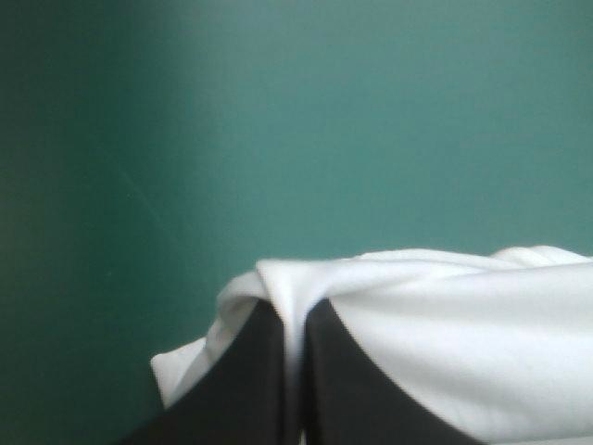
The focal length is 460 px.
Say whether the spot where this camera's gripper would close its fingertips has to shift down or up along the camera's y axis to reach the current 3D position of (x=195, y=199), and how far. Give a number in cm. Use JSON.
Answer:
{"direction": "up", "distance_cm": 3.1}

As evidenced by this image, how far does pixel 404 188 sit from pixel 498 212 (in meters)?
0.056

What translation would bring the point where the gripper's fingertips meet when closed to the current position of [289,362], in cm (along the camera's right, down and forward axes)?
(-0.2, 0.4, -2.1)

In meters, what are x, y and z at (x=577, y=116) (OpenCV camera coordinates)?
(0.193, -0.056, 0.314)

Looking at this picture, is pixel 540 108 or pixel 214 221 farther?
pixel 540 108

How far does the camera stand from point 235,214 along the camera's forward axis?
250mm

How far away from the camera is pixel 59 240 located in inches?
9.15

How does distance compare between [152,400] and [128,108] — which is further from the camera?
[128,108]

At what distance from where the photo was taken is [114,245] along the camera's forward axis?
0.768ft

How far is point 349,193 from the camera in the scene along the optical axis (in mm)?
265

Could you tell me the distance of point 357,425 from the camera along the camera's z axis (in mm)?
62

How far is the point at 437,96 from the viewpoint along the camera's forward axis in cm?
30.9

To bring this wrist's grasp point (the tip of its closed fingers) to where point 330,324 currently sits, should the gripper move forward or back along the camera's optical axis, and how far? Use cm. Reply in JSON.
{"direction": "back", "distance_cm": 2.5}

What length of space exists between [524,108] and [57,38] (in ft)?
1.016

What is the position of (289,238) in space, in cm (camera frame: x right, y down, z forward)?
(-0.2, 2.1, 24.7)

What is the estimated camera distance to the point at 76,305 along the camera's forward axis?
218 millimetres

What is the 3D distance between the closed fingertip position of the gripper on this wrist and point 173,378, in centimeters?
11.1

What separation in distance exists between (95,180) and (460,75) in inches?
9.68

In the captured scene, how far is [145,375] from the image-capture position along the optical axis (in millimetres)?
207

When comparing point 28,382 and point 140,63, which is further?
point 140,63

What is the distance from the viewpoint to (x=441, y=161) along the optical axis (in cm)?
28.3

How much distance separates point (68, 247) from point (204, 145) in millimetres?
91

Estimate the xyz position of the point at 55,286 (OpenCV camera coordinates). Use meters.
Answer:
(-0.114, 0.042, 0.221)

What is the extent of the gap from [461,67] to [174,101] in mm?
199
